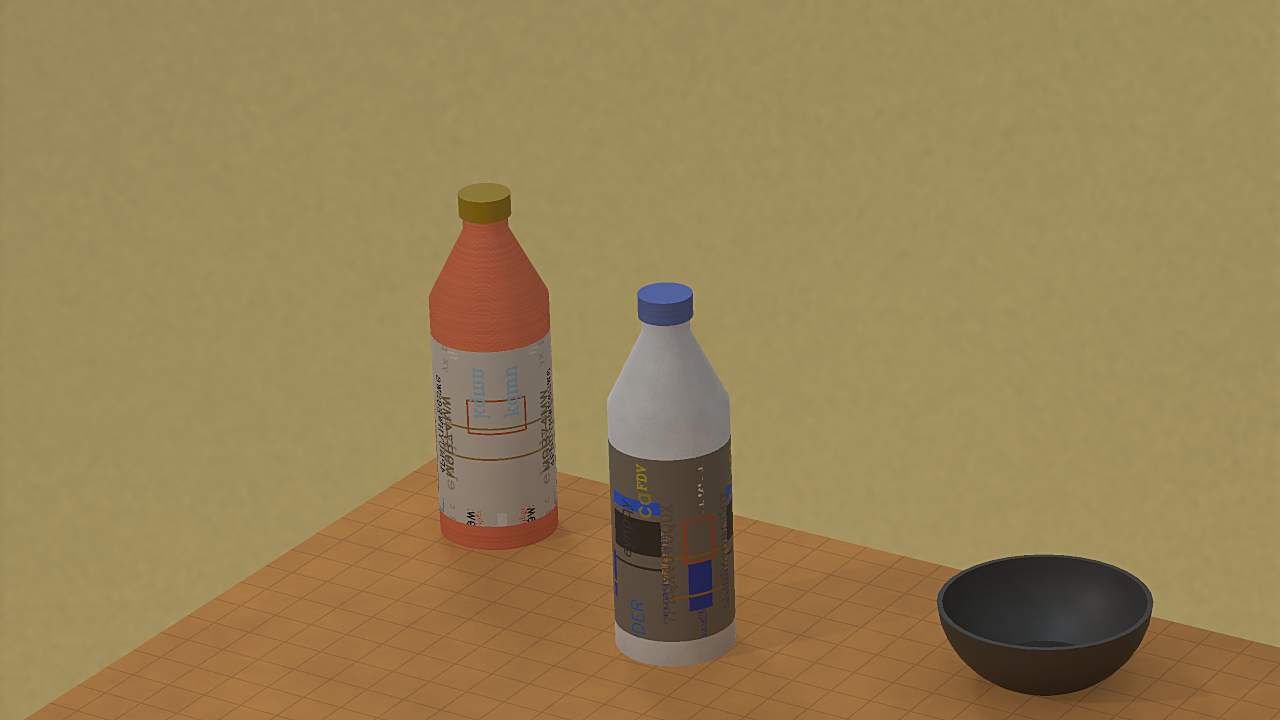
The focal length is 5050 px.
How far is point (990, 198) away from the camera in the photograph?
5.76m

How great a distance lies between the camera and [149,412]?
5282mm

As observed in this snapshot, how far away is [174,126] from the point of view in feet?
19.88

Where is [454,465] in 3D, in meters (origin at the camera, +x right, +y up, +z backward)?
(-0.107, -0.061, -2.907)

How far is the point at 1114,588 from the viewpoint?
2.77 metres

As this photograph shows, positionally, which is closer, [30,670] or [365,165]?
[30,670]

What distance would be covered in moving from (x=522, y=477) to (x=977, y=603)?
0.955ft

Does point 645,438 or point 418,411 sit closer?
point 645,438

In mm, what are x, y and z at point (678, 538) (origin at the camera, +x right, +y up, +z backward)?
(21, -97, -2745)

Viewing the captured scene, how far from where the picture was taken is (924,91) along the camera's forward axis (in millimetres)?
6089

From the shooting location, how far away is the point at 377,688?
276.2 centimetres

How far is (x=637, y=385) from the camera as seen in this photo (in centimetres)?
272.5

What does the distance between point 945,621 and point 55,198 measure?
326.2cm

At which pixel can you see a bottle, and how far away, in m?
(671, 492), 2.734 m

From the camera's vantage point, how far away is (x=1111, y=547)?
16.117 feet

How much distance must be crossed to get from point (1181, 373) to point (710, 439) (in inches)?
102.99

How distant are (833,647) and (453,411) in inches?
10.62

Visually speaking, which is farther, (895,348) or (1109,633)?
(895,348)
